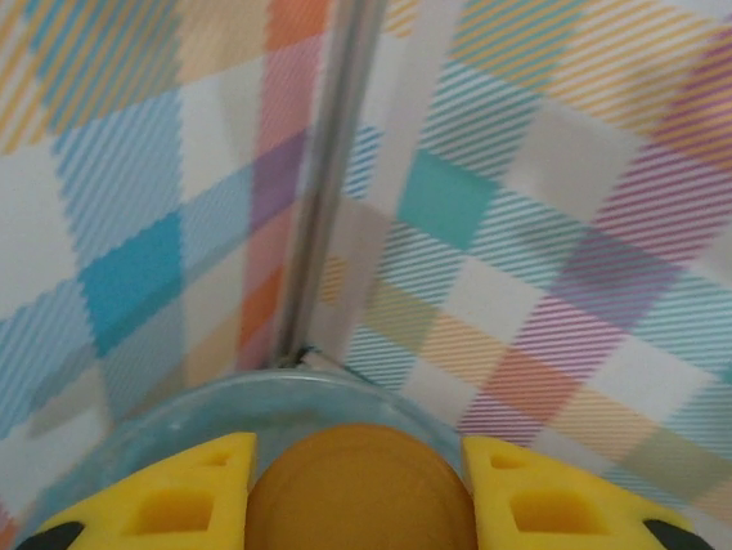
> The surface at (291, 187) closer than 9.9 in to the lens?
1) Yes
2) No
2)
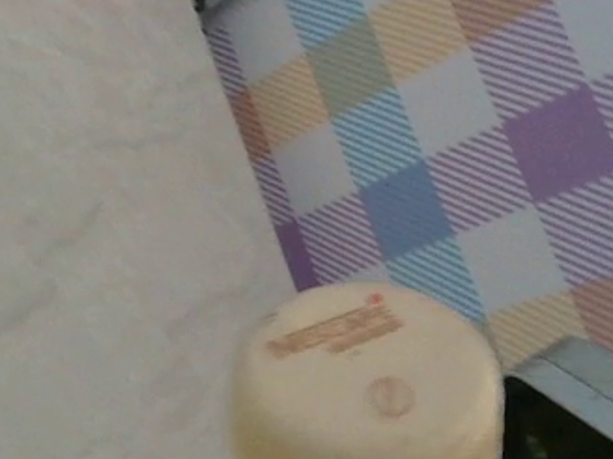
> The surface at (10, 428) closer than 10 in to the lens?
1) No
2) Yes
1)
